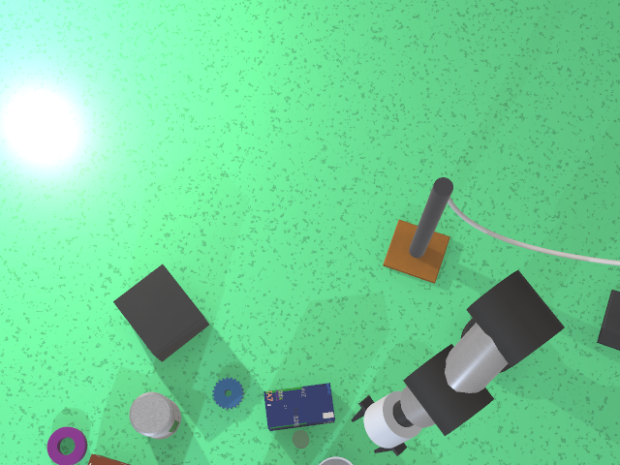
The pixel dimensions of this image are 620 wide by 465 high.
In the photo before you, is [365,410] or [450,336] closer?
[365,410]

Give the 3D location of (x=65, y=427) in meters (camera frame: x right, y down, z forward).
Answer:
(-0.437, 0.349, 1.665)

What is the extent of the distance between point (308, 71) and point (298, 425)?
2.302 feet

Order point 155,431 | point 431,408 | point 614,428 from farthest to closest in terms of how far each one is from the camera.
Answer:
point 614,428 > point 155,431 > point 431,408

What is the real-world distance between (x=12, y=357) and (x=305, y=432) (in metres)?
0.562

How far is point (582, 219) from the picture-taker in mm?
1780

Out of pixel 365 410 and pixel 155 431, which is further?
pixel 155 431

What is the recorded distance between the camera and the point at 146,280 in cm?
166.2

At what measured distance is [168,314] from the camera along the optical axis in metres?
1.646

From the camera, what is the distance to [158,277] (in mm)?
1664

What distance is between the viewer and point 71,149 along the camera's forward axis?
182.6cm

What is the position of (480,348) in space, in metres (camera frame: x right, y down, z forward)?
(0.219, 0.149, 1.195)

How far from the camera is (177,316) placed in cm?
164.5

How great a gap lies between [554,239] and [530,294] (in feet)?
2.074

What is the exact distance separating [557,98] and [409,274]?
18.53 inches

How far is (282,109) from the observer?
184.5cm

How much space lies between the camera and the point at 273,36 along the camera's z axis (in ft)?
6.194
